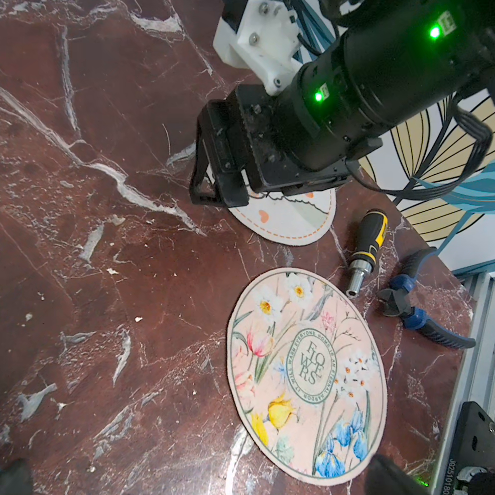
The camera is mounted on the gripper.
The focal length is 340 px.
1. I need to center on the stubby black-and-yellow screwdriver. Shift left or right?
right
2. What lateral correction lines the TCP up with the round rose-printed coaster at pixel <307, 383>? Use cm. Roughly is fine.
right 10 cm
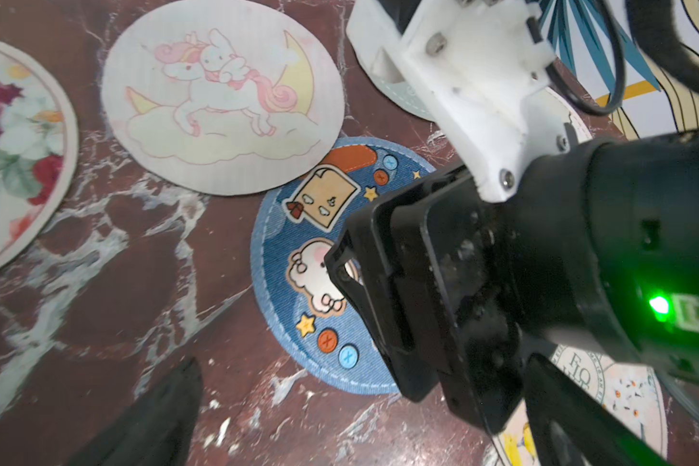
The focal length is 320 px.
3. I need to center on the blue cartoon coaster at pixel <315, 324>. Shift left or right?
left
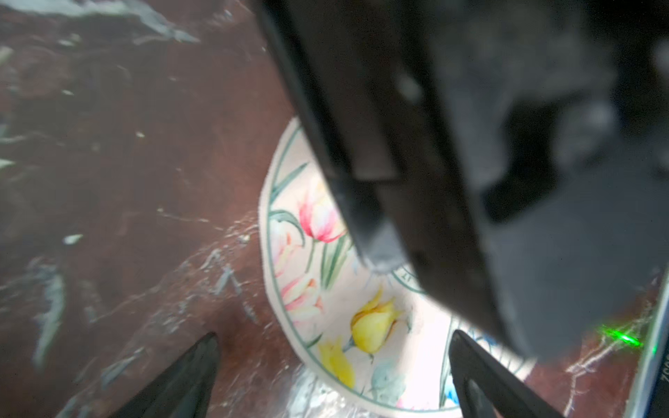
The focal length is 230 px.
4. I need to center on the floral coaster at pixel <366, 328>. Shift left or right?
right
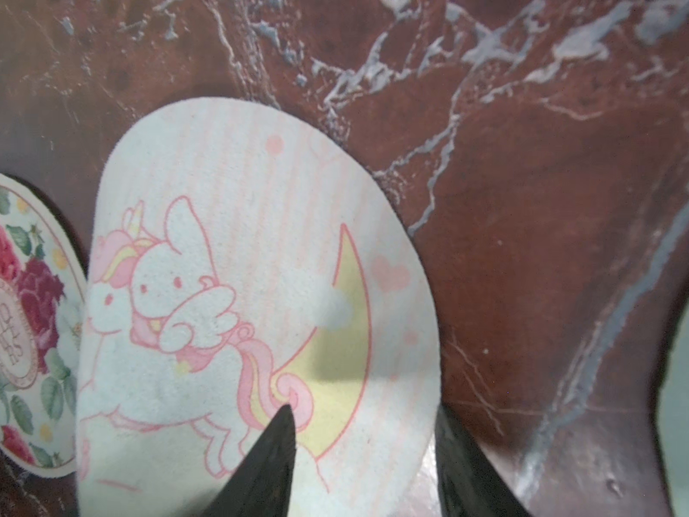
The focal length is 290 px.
5. I need to center on the round rose-printed coaster at pixel <20, 277>. Shift left or right?
left
